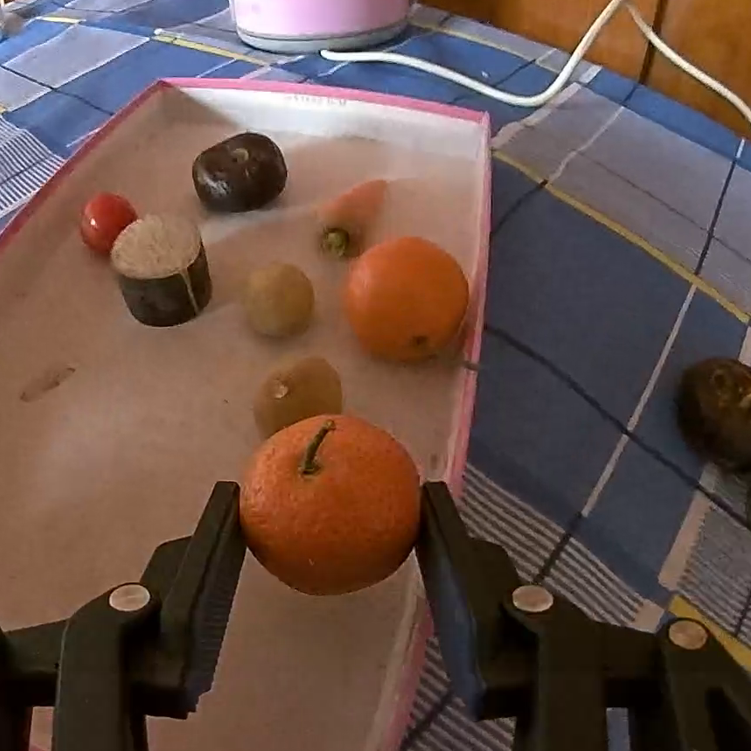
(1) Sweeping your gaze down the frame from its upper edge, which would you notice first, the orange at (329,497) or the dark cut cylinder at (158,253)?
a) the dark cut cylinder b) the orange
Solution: a)
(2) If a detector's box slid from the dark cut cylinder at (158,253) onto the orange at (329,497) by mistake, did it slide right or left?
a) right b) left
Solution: a)
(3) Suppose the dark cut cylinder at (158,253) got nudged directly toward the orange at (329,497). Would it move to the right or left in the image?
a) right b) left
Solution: a)
